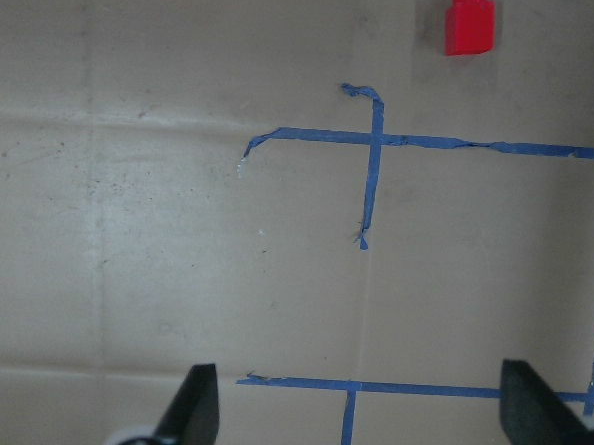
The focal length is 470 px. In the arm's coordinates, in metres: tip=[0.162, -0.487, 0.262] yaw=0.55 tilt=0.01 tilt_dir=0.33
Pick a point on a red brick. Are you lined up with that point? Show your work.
Red brick: at (468, 17)
Going straight down, the gripper lands at: (332, 233)
Gap right in the picture ≈ 0.109 m
Gap up in the picture ≈ 0.180 m
Picture right, in the arm's axes = (cos(yaw), sin(yaw)) = (cos(0.55), sin(0.55)) = (0.853, 0.523)
Picture up, in the arm's axes = (-sin(yaw), cos(yaw)) = (-0.523, 0.853)
Move = gap right × picture right + gap up × picture up = 0.109 × (0.853, 0.523) + 0.180 × (-0.523, 0.853) = (-0.001, 0.211) m
New position = tip + move = (0.162, -0.487) + (-0.001, 0.211) = (0.161, -0.276) m
Length of the move = √((-0.001)² + 0.211²) = 0.211 m
Lined up (within 0.02 m)? 0.211 ≥ 0.02, so no
